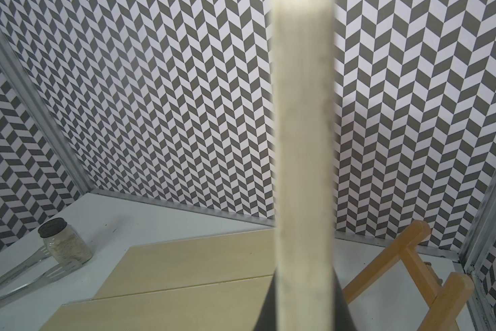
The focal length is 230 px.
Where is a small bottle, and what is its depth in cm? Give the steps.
Pixel: (67, 247)
Endpoints: (47, 221), (77, 261)
Apparent size = √((77 − 47)² + (261 − 221)²) = 50 px
Real size ≈ 11.1 cm
Distance from the camera = focal length × real size / apparent size = 230 × 11.1 / 50 = 51.1 cm
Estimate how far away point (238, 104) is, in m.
0.498
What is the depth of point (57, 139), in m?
0.703
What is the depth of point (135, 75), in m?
0.534
